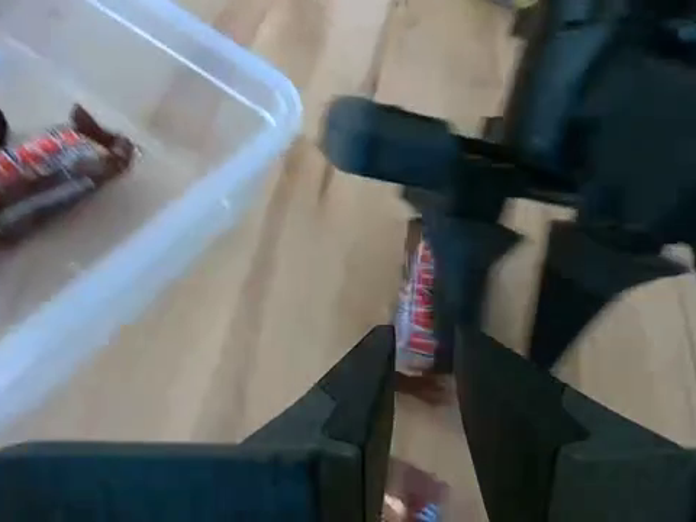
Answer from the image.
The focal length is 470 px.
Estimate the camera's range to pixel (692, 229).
11.4 cm
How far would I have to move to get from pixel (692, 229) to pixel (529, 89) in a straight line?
6.8 cm
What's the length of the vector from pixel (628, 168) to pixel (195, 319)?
17.4 cm
